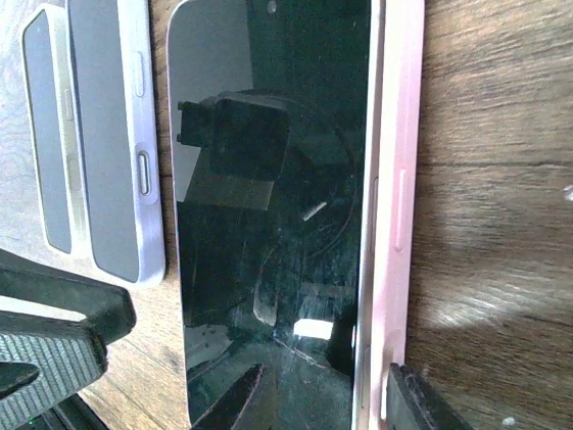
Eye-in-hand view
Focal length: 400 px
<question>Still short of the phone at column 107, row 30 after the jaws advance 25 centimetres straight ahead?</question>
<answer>Nope</answer>
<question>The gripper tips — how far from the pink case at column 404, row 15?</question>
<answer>8.3 centimetres</answer>
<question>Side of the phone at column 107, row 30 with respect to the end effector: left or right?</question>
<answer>Left</answer>
